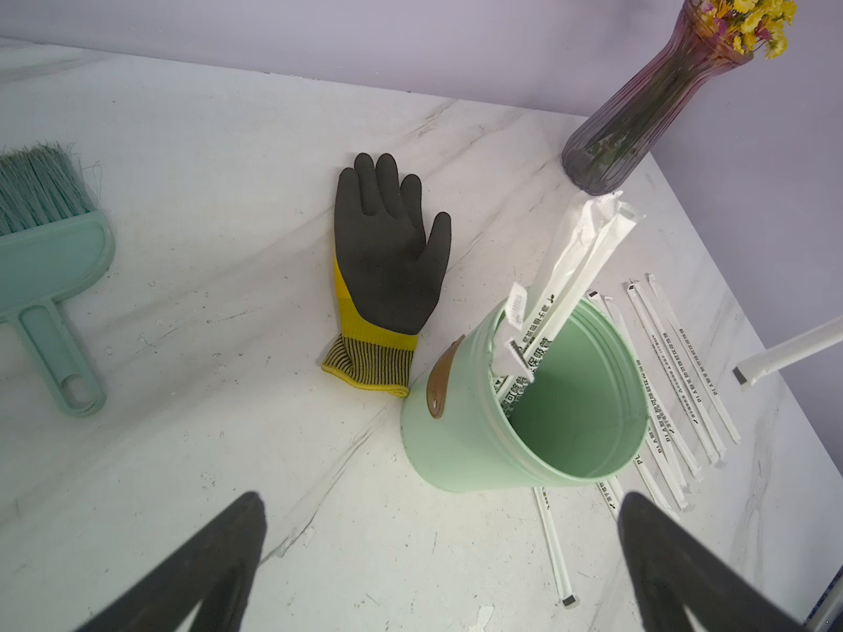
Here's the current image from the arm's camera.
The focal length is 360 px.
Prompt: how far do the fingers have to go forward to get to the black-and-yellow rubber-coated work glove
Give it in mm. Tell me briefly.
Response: The black-and-yellow rubber-coated work glove: 259 millimetres.

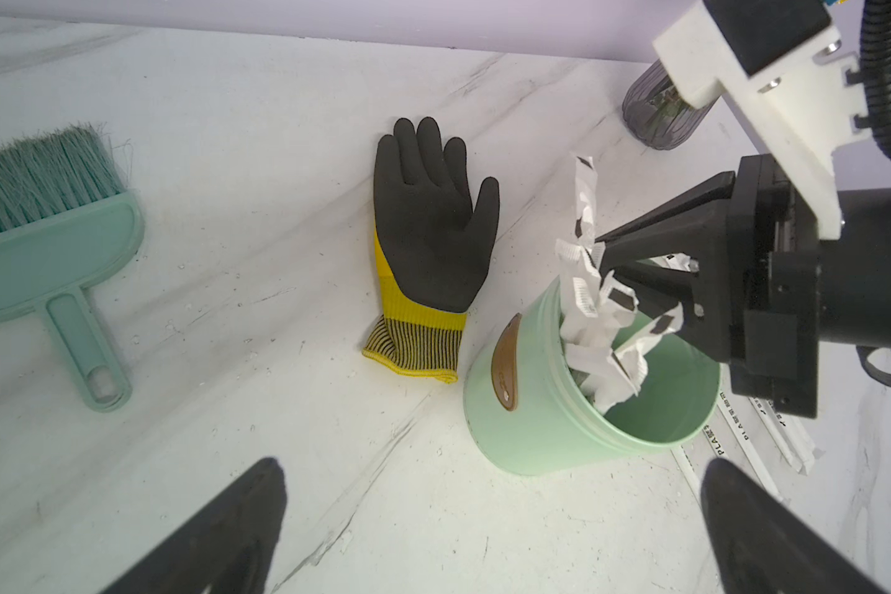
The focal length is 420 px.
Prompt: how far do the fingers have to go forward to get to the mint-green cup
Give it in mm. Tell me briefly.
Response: The mint-green cup: 111 millimetres.

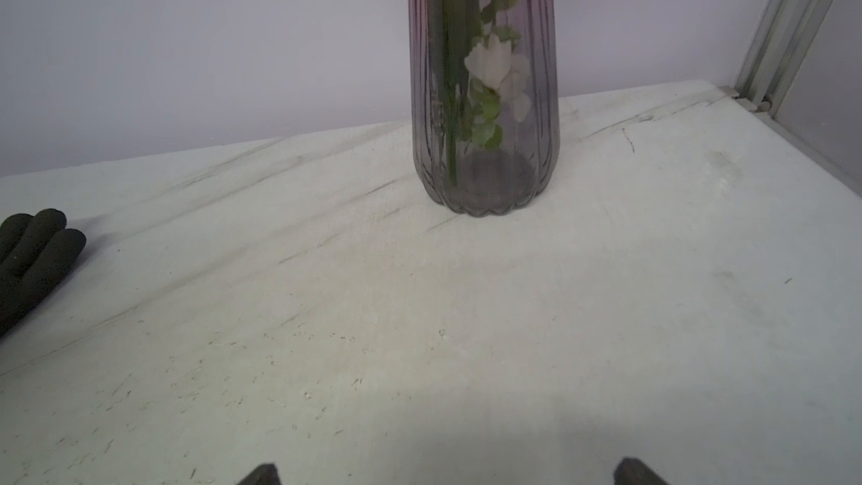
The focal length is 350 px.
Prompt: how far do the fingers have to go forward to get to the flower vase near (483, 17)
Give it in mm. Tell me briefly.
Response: The flower vase: 147 millimetres.

